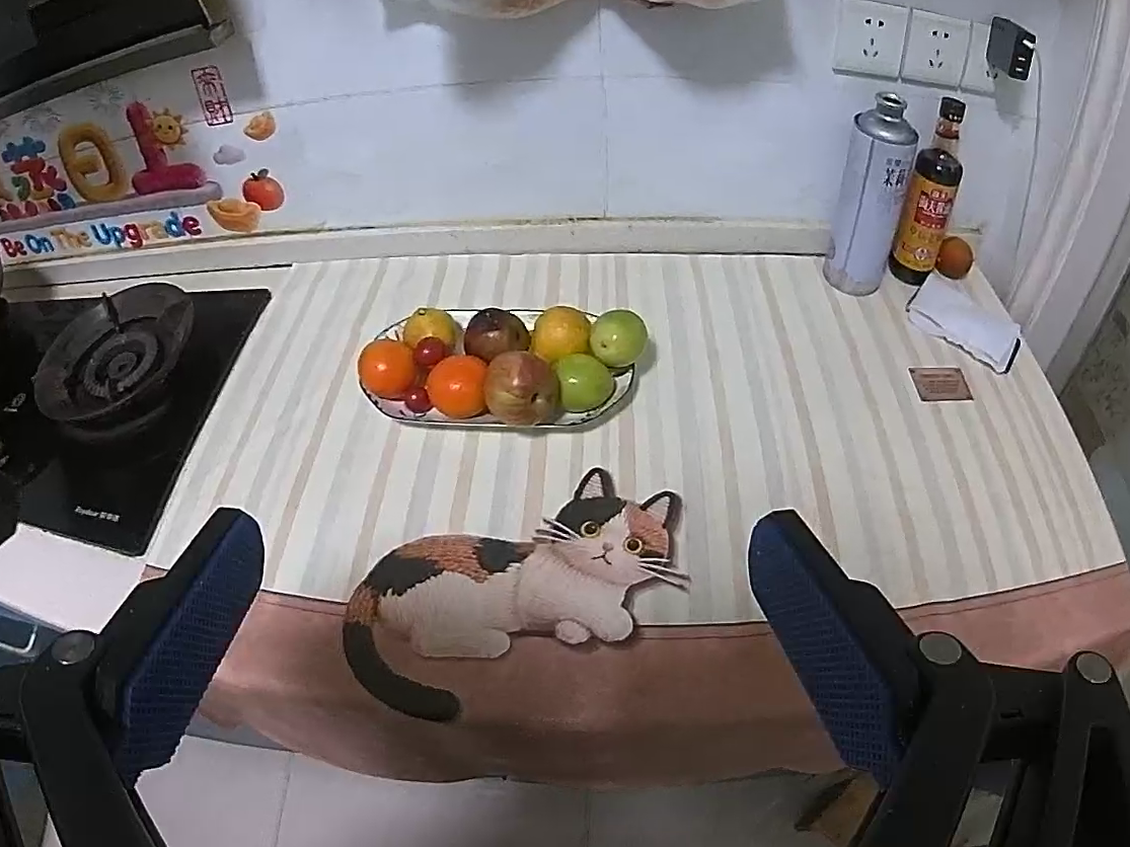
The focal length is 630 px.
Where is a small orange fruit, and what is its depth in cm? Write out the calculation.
Location: (454, 385)
Edge pixels: (454, 417), (458, 355)
Apparent size = sqrt((458 - 454)**2 + (417 - 355)**2) = 62 px
Real size ~ 5.9 cm
Distance = focal length * real size / apparent size = 630 * 5.9 / 62 = 60.0 cm
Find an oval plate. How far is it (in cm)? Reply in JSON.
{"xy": [386, 403], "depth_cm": 61.0}
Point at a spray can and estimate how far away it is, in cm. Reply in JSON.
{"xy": [882, 143], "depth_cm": 55.0}
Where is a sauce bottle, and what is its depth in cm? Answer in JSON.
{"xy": [932, 188], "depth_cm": 59.0}
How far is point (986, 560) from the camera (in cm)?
41.4
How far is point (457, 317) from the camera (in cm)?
69.4
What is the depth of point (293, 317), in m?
0.755
